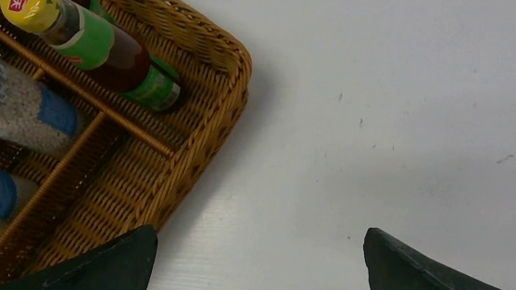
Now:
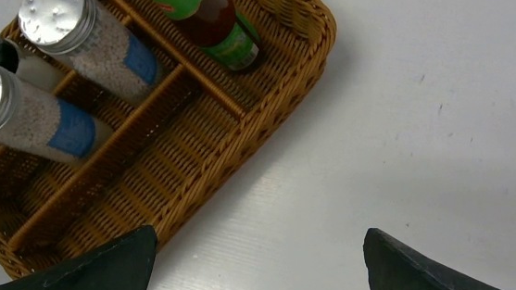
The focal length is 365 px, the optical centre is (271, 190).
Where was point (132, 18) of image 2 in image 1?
[44, 71]
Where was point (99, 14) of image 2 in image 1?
[3, 72]
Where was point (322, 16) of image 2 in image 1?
[236, 50]
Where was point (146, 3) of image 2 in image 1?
[58, 55]
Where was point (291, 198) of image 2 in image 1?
[233, 229]
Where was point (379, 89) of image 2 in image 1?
[302, 112]
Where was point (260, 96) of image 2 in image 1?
[189, 133]
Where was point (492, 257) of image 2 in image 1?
[429, 254]
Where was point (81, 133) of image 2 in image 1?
[1, 196]
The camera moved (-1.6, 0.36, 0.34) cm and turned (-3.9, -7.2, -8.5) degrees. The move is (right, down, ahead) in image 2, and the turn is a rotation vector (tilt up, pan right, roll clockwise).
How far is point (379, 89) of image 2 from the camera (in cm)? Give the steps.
Same point in image 1: (302, 112)
Lens distortion: small
With the camera's turn undone = (302, 112) rotated by (3.9, 7.2, 8.5) degrees = (363, 93)
Shift in x = 363 - 379 = -16 px
Pixels from centre = 363 - 271 = 92 px
Depth = (focal length · move right - pixels from centre · move ahead) / shift = (365 · (-1.6) - 92 · 0.34) / (-16) = (-584 - 31.28) / (-16) = -615.28 / (-16) = 38.5 cm
